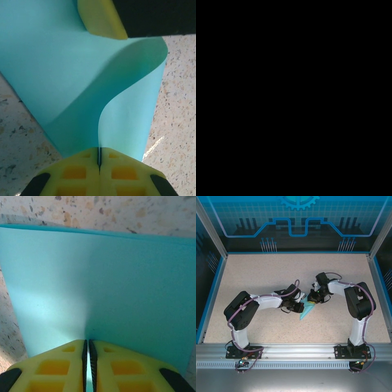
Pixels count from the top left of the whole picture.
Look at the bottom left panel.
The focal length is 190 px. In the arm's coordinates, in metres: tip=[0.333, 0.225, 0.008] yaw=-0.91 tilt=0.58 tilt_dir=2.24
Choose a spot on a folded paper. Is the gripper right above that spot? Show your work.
Folded paper: at (114, 291)
Spot straight below the gripper: (90, 347)
Offset right in the image: about 0.012 m
Offset up in the image: about 0.037 m
Image right, in the arm's axes = (cos(yaw), sin(yaw)) = (cos(-0.91), sin(-0.91)) = (0.614, -0.790)
Image up, in the arm's axes = (-sin(yaw), cos(yaw)) = (0.790, 0.614)
Move = offset right * image right + offset up * image up = 0.012 * (0.614, -0.790) + 0.037 * (0.790, 0.614) = (0.037, 0.013) m
Target = tip + move = (0.333, 0.225) + (0.037, 0.013) = (0.370, 0.238) m
Distance to move = sqrt(0.037^2 + 0.013^2) = 0.039 m
Lined up (within 0.02 m)? 0.039 >= 0.02, so no
